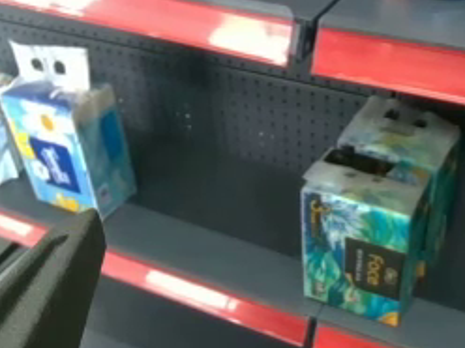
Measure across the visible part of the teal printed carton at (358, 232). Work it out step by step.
True size ~ 20.0 cm
Edges: (344, 308), (373, 157)
Apparent size = sqrt((373 - 344)**2 + (308 - 157)**2) = 154 px
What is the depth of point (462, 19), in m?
0.52
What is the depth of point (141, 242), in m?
0.91
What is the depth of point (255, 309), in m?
0.82
